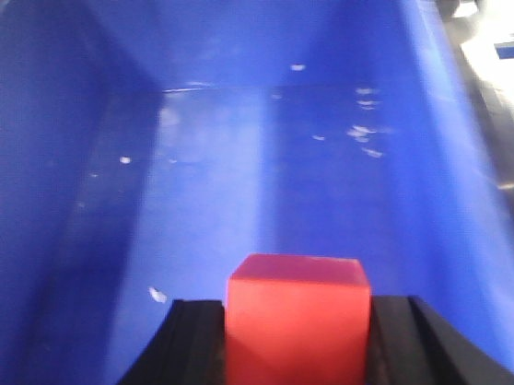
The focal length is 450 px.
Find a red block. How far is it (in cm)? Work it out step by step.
Position in the image: (297, 313)
Edges: (225, 335), (366, 343)
Size in the image = √((366 − 225)² + (343 − 335)²) = 141 px
Physical size ≈ 3.2 cm
Depth = focal length × physical size / size in the image = 450 × 3.2 / 141 = 10.2 cm
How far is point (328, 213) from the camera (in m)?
0.442
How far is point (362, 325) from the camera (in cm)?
10.3
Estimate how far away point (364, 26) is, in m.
0.500
